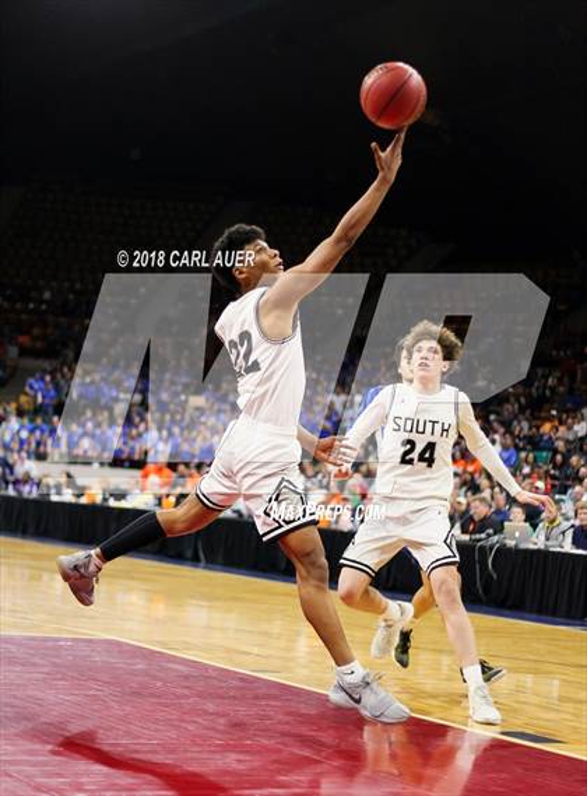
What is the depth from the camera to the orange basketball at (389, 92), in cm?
558.2
